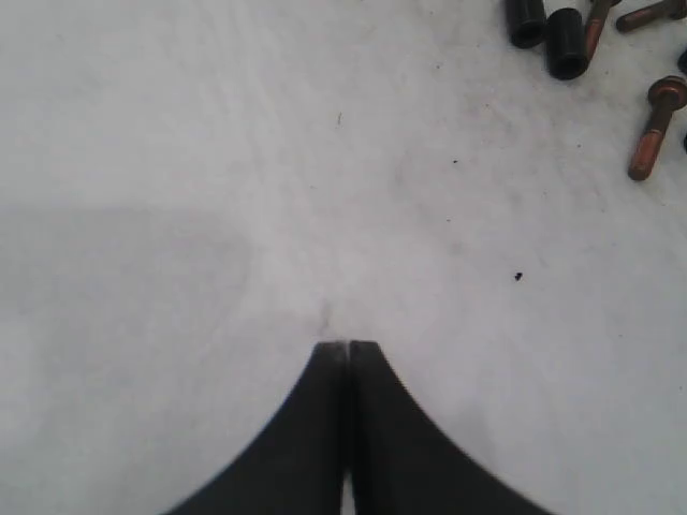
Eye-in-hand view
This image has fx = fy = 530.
Question: What depth would a depth sensor at the camera report for point x=172, y=178? A rough figure will do.
Answer: 171 millimetres

Question: How far off is point x=23, y=32 from whoever took this picture? A rough figure will do.
Answer: 176 millimetres

Question: Can you tell how far point x=483, y=177 is from the camera? A rough figure will do.
Answer: 224 millimetres

Question: Is point x=644, y=348 in excess of 500 millimetres from the lens? Yes or no?
Answer: No

Question: Can you tell how far point x=24, y=321 is from the camera? A rough figure will do.
Answer: 137 millimetres

